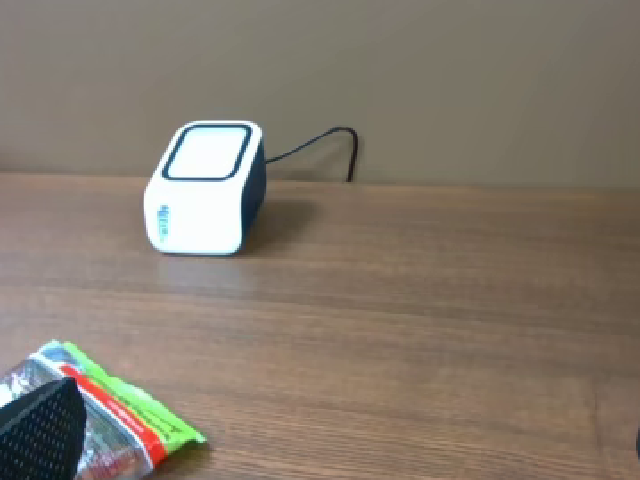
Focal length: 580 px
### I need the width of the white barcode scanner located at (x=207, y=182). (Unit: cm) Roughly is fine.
10

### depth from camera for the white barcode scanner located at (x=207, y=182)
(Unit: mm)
503

